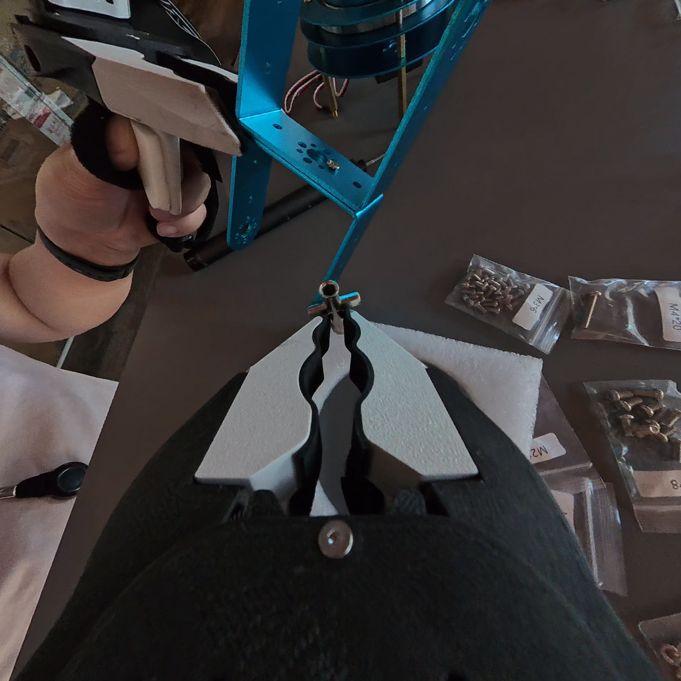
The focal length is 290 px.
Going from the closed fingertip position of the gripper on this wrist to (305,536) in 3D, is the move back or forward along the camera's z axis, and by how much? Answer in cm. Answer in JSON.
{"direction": "back", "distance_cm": 10.2}

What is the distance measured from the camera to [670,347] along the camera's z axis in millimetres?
137

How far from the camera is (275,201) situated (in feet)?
0.809

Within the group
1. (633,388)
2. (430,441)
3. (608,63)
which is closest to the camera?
(430,441)

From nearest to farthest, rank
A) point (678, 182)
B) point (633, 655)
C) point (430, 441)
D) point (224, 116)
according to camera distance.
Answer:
1. point (633, 655)
2. point (430, 441)
3. point (224, 116)
4. point (678, 182)

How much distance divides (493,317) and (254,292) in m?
0.163

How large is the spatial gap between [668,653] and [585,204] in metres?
0.214

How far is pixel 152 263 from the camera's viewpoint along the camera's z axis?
2.025 metres

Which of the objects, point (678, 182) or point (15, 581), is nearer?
point (678, 182)

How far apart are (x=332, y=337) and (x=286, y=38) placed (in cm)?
13.0

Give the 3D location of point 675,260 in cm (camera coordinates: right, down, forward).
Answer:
(17.9, -4.3, 15.3)

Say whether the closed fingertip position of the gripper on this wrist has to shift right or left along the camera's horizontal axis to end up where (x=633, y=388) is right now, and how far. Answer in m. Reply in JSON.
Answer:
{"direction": "right", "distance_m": 0.140}

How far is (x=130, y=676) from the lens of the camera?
37 millimetres

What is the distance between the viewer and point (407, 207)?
0.687 feet

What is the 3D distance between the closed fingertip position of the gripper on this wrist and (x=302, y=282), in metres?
0.067

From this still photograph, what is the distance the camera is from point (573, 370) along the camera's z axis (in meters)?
0.146

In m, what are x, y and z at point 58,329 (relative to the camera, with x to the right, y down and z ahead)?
(-0.318, -0.012, 0.322)

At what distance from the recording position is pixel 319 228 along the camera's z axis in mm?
223

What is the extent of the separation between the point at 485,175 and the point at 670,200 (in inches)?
4.00

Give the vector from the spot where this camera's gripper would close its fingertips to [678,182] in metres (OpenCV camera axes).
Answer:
(0.199, -0.079, 0.014)

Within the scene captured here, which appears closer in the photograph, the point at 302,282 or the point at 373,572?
the point at 373,572

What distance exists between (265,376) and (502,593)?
0.246 ft

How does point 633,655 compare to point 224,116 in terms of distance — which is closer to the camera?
point 633,655

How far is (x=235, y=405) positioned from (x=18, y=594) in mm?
314

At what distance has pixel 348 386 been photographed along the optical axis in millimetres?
171

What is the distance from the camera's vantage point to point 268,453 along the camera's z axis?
69 millimetres

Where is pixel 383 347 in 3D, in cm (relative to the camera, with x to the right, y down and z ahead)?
(1.6, 0.3, 10.7)
